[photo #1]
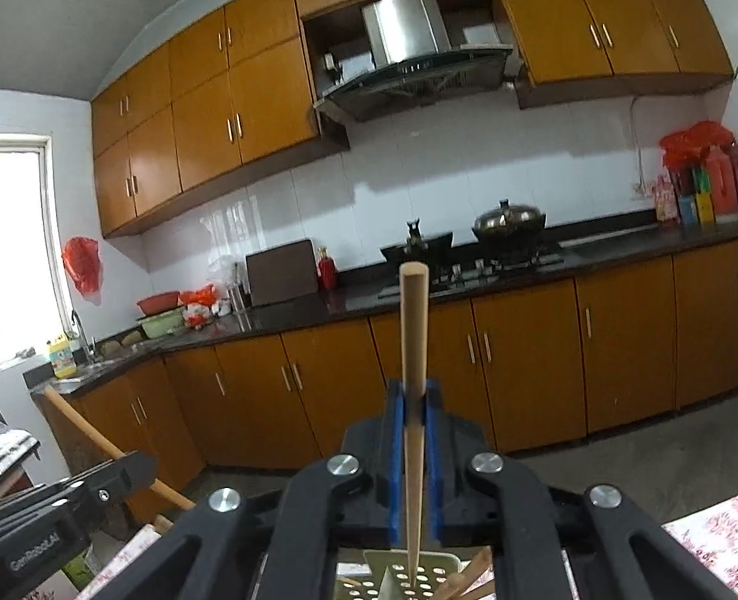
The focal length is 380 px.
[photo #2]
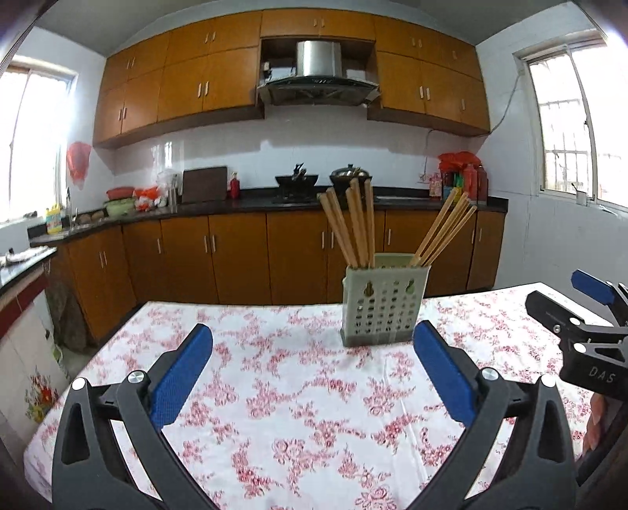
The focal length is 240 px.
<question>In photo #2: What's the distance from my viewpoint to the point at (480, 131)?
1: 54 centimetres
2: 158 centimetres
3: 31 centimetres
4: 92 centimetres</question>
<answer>2</answer>
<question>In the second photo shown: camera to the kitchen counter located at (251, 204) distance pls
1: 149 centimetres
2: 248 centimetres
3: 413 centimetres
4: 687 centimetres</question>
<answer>1</answer>
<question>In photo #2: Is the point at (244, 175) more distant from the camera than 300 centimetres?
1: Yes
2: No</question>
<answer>2</answer>
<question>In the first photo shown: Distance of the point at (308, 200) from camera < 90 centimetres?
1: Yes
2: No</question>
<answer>2</answer>
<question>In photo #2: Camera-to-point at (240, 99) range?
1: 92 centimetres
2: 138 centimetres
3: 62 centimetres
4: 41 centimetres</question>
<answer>2</answer>
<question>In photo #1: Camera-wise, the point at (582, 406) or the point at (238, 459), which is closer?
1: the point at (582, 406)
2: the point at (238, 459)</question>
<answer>1</answer>
